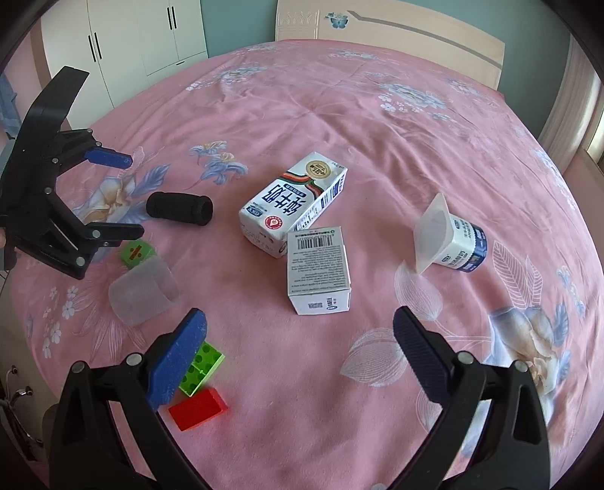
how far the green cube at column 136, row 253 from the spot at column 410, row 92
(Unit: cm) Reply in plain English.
Straight-line distance, the green cube at column 136, row 253 to the spot at column 410, row 92: 76.5 centimeters.
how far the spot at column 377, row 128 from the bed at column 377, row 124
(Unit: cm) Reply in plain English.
Straight-line distance, the spot at column 377, row 128 to the bed at column 377, row 124: 1.5 centimeters.
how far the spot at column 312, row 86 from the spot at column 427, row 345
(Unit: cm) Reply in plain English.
Straight-line distance, the spot at column 312, row 86 to the spot at column 427, row 345: 60.8 centimeters.
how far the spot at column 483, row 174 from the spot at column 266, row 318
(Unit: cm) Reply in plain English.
Straight-line distance, the spot at column 483, row 174 to the spot at column 266, row 318: 41.1 centimeters.
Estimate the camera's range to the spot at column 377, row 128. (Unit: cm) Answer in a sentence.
The spot at column 377, row 128 has a depth from the camera of 35.5 centimeters.
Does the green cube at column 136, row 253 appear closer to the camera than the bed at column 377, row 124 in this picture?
Yes.
